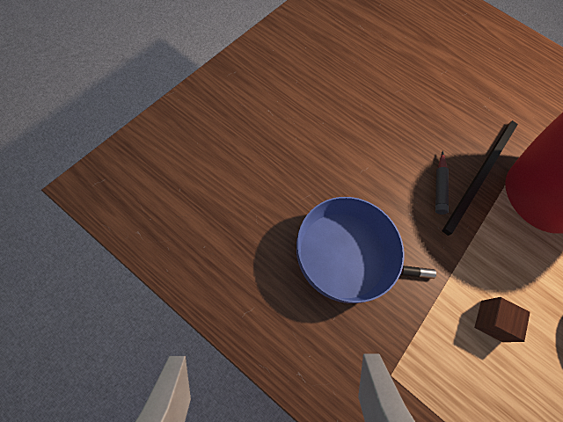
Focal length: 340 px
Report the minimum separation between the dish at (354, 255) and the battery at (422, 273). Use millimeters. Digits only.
17
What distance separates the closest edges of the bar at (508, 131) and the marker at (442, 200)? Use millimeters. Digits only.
9
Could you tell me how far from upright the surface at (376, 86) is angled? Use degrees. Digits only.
90
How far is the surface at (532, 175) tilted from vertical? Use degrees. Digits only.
10
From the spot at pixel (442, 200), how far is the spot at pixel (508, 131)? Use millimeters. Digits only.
216
